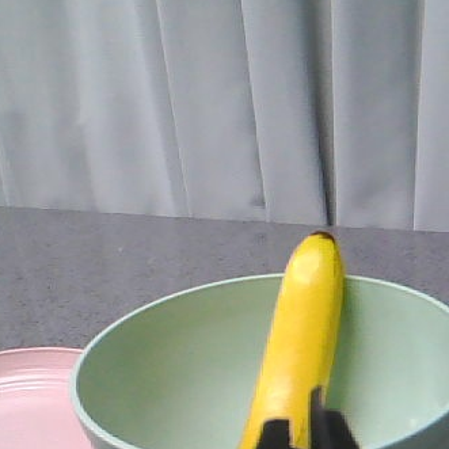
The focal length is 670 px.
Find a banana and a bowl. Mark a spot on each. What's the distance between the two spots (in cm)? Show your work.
Banana: at (304, 330), depth ~ 37.5 cm
Bowl: at (163, 381), depth ~ 39.2 cm
Offset in the image plane ~ 8.8 cm
Depth offset = 39.2 - 37.5 = 1.7 cm
Total distance = sqrt(offset in the image plane**2 + depth offset**2) = sqrt(8.8**2 + 1.7**2) = 9.0 cm
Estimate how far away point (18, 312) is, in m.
0.65
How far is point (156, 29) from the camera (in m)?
0.82
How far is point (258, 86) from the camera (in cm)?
79.6
